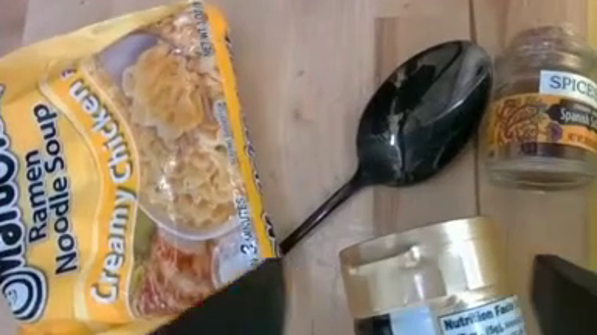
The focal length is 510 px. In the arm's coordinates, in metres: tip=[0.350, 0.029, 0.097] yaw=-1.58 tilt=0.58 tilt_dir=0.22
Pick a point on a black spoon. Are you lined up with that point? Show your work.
Black spoon: pixel (408, 124)
Going straight down, the gripper lands at: (429, 289)
Gap right in the picture: about -0.009 m
Gap up in the picture: about 0.067 m
Picture right, in the arm's axes = (cos(yaw), sin(yaw)) = (cos(-1.58), sin(-1.58)) = (-0.009, -1.000)
Picture up, in the arm's axes = (-sin(yaw), cos(yaw)) = (1.000, -0.009)
Move = gap right * picture right + gap up * picture up = -0.009 * (-0.009, -1.000) + 0.067 * (1.000, -0.009) = (0.067, 0.008) m
New position = tip + move = (0.350, 0.029) + (0.067, 0.008) = (0.417, 0.037) m
Length of the move = sqrt(0.067^2 + 0.008^2) = 0.067 m
Lined up (within 0.02 m)? 0.067 >= 0.02, so no
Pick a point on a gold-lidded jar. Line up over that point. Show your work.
Gold-lidded jar: pixel (447, 334)
Going straight down, the gripper lands at: (429, 289)
Gap right in the picture: about 0.005 m
Gap up in the picture: about -0.013 m
Picture right, in the arm's axes = (cos(yaw), sin(yaw)) = (cos(-1.58), sin(-1.58)) = (-0.009, -1.000)
Picture up, in the arm's axes = (-sin(yaw), cos(yaw)) = (1.000, -0.009)
Move = gap right * picture right + gap up * picture up = 0.005 * (-0.009, -1.000) + (-0.013) * (1.000, -0.009) = (-0.013, -0.005) m
New position = tip + move = (0.350, 0.029) + (-0.013, -0.005) = (0.337, 0.024) m
Length of the move = sqrt((-0.013)^2 + (-0.005)^2) = 0.014 m
Lined up before moving (within 0.02 m)? 0.014 < 0.02, so yes
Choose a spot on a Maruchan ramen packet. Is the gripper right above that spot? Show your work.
Maruchan ramen packet: pixel (113, 169)
Going straight down, the gripper lands at: (429, 289)
Gap right in the picture: about -0.120 m
Gap up in the picture: about 0.046 m
Picture right, in the arm's axes = (cos(yaw), sin(yaw)) = (cos(-1.58), sin(-1.58)) = (-0.009, -1.000)
Picture up, in the arm's axes = (-sin(yaw), cos(yaw)) = (1.000, -0.009)
Move = gap right * picture right + gap up * picture up = -0.120 * (-0.009, -1.000) + 0.046 * (1.000, -0.009) = (0.047, 0.120) m
New position = tip + move = (0.350, 0.029) + (0.047, 0.120) = (0.397, 0.149) m
Length of the move = sqrt(0.047^2 + 0.120^2) = 0.129 m
Lined up (within 0.02 m)? 0.129 >= 0.02, so no
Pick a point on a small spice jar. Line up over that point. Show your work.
Small spice jar: pixel (548, 106)
Going straight down, the gripper lands at: (429, 289)
Gap right in the picture: about 0.041 m
Gap up in the picture: about 0.065 m
Picture right, in the arm's axes = (cos(yaw), sin(yaw)) = (cos(-1.58), sin(-1.58)) = (-0.009, -1.000)
Picture up, in the arm's axes = (-sin(yaw), cos(yaw)) = (1.000, -0.009)
Move = gap right * picture right + gap up * picture up = 0.041 * (-0.009, -1.000) + 0.065 * (1.000, -0.009) = (0.065, -0.042) m
New position = tip + move = (0.350, 0.029) + (0.065, -0.042) = (0.415, -0.013) m
Length of the move = sqrt(0.065^2 + (-0.042)^2) = 0.077 m
Lined up before moving (within 0.02 m)? 0.077 >= 0.02, so no
